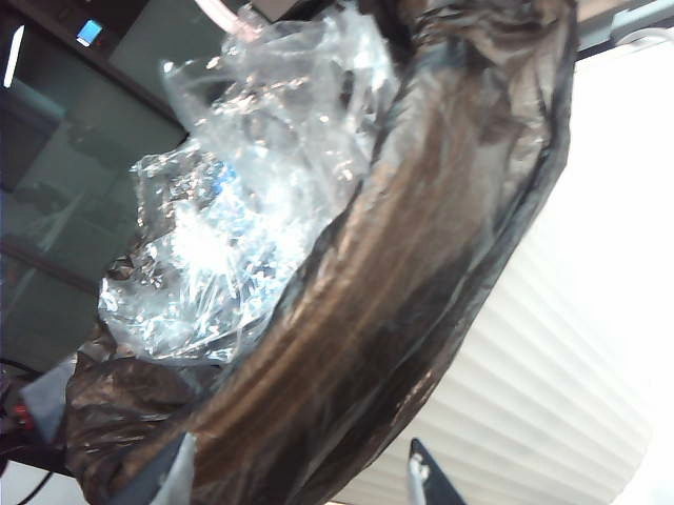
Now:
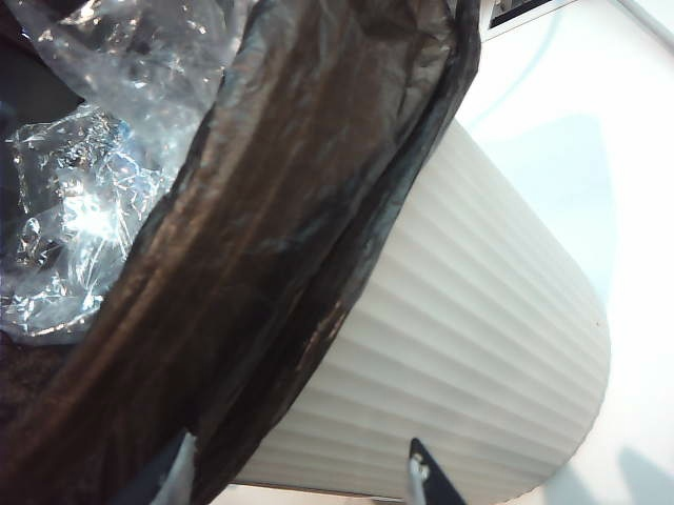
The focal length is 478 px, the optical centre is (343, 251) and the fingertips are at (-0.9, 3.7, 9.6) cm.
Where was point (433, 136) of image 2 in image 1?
[524, 226]
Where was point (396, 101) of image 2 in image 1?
[496, 198]
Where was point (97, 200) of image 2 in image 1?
[205, 233]
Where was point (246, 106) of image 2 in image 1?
[378, 211]
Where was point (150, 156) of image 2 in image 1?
[254, 199]
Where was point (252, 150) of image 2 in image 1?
[379, 248]
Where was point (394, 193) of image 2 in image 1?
[486, 277]
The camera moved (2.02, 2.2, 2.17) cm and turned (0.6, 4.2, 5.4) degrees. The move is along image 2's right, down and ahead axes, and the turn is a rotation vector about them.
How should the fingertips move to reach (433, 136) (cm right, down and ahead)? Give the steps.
Match in image 1: (524, 226)
Lens distortion: small
Without the rotation = (524, 226) rotated by (-0.6, -4.2, -5.4) degrees = (482, 217)
Shift in y = 217 − 136 = 81 px
Pixels from centre = 217 − 251 = -34 px
Depth = (focal length × move down − pixels from centre × move ahead) ÷ shift = (478 × 2.2 − (-34) × 2.17) ÷ 81 = (1051.6 − (-73.78)) ÷ 81 = 1125.38 ÷ 81 = 13.9 cm
Right of the camera = (x − centre x) × depth ÷ focal length = (433 − 343) × 13.9 ÷ 478 = 2.6 cm
Down from the camera = (y − centre y) × depth ÷ focal length = (136 − 251) × 13.9 ÷ 478 = -3.3 cm
Offset = (right, down, depth) − fingertips = (2.6, -3.3, 13.9) − (-0.9, 3.7, 9.6) = (3.5, -7.0, 4.3) cm
Between the fingers? no
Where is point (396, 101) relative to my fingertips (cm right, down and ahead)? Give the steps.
Match in image 1: (496, 198)
Lens distortion: small
Without the rotation = (496, 198) rotated by (-0.6, -4.2, -5.4) degrees = (453, 192)
Shift in y = 192 − 101 = 91 px
Pixels from centre = 192 − 251 = -59 px
Depth = (focal length × move down − pixels from centre × move ahead) ÷ shift = (478 × 2.2 − (-59) × 2.17) ÷ 91 = (1051.6 − (-128.03)) ÷ 91 = 1179.63 ÷ 91 = 13.0 cm
Right of the camera = (x − centre x) × depth ÷ focal length = (396 − 343) × 13.0 ÷ 478 = 1.4 cm
Down from the camera = (y − centre y) × depth ÷ focal length = (101 − 251) × 13.0 ÷ 478 = -4.1 cm
Offset = (right, down, depth) − fingertips = (1.4, -4.1, 13.0) − (-0.9, 3.7, 9.6) = (2.3, -7.8, 3.4) cm
Between the fingers? no
